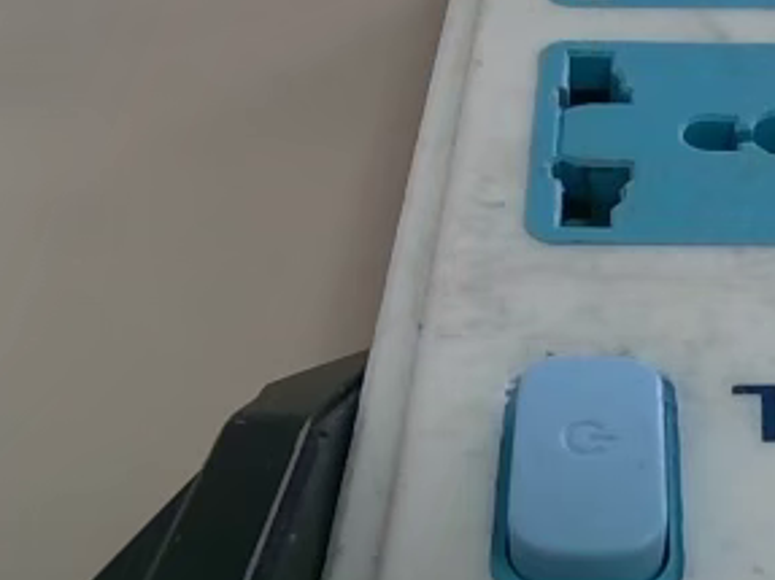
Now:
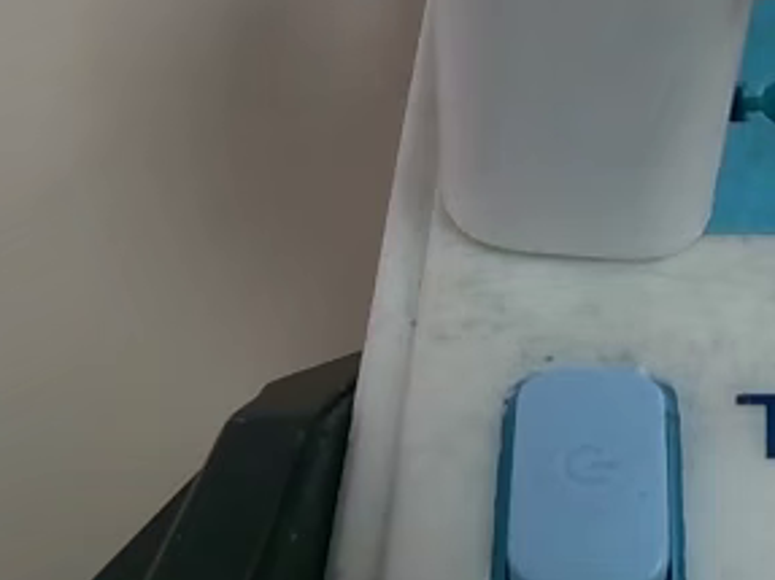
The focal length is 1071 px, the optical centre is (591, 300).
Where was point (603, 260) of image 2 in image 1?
moved
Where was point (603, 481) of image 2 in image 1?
moved
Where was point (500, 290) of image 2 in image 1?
moved
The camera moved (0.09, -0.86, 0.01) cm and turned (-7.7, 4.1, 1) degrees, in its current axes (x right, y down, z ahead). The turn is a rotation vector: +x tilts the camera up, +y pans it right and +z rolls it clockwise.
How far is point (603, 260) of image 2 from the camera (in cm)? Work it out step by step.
Same point in image 1: it moved, so can't triangulate
Depth ≈ 9.4 cm
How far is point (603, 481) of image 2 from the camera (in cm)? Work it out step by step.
Same point in image 1: it moved, so can't triangulate
Depth ≈ 7.7 cm
